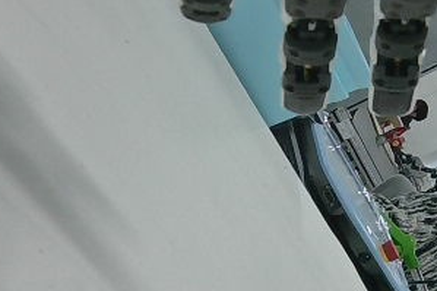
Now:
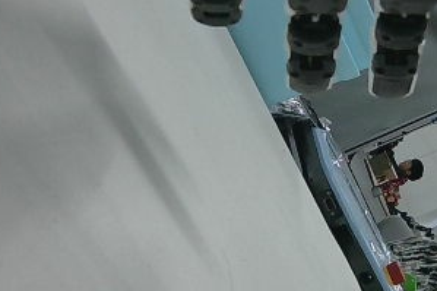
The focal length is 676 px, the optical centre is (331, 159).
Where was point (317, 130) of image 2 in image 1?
[316, 126]
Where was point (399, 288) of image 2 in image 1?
[395, 263]
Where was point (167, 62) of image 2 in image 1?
[188, 145]
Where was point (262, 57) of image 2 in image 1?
[262, 86]
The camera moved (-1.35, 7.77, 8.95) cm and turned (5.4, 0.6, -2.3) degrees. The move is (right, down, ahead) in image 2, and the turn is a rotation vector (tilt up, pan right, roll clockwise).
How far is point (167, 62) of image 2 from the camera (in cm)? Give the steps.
Match in image 1: (188, 145)
Lens distortion: small
Corrected for the turn = (188, 145) rotated by (-5.4, -0.6, 2.3) degrees = (180, 203)
Shift in y = 203 - 62 = 141 px
Pixels from centre = 203 - 159 = 44 px
Depth = (focal length * move down - pixels from centre * move ahead) / shift = (676 * 7.77 - 44 * 8.95) / 141 = (5252.52 - 393.8) / 141 = 4858.72 / 141 = 34.5 cm
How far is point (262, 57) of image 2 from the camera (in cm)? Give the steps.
Match in image 1: (262, 86)
Lens distortion: small
Corrected for the turn = (262, 86) rotated by (-5.4, -0.6, 2.3) degrees = (257, 147)
Shift in y = 147 - 57 = 90 px
Pixels from centre = 147 - 159 = -12 px
Depth = (focal length * move down - pixels from centre * move ahead) / shift = (676 * 7.77 - (-12) * 8.95) / 90 = (5252.52 - (-107.4)) / 90 = 5359.92 / 90 = 59.6 cm
